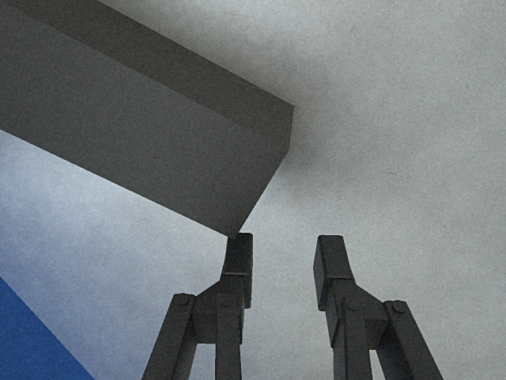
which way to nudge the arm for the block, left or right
left

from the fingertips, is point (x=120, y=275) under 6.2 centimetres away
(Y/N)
N

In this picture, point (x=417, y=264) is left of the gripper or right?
right

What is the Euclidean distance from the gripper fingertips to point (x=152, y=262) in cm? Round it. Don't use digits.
eleven centimetres

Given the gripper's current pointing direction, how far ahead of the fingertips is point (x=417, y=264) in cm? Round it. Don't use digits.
three centimetres

